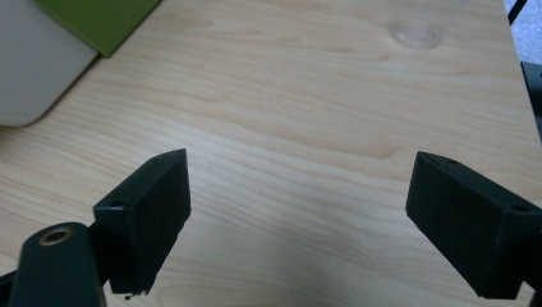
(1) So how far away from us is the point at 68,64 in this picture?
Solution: Approximately 0.209 m.
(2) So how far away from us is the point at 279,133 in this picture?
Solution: Approximately 0.193 m.
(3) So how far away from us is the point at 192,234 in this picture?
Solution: Approximately 0.154 m.
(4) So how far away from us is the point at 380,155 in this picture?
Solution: Approximately 0.183 m.
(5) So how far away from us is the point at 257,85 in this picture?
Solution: Approximately 0.220 m.
